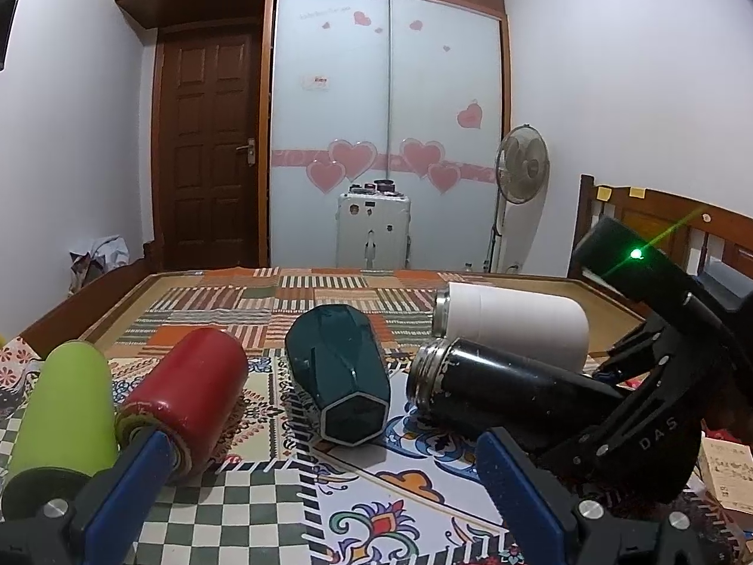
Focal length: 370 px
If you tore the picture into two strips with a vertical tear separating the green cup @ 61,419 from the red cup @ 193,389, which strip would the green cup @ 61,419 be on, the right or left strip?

Left.

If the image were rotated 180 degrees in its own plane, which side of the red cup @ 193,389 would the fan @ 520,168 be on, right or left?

Left.

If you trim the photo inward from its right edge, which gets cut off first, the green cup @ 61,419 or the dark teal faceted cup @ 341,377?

The dark teal faceted cup.

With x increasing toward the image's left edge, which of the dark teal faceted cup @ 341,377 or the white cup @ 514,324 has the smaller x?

The white cup.

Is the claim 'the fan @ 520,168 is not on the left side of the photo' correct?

Yes.

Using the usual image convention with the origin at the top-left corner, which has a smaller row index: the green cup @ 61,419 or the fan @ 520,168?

The fan.

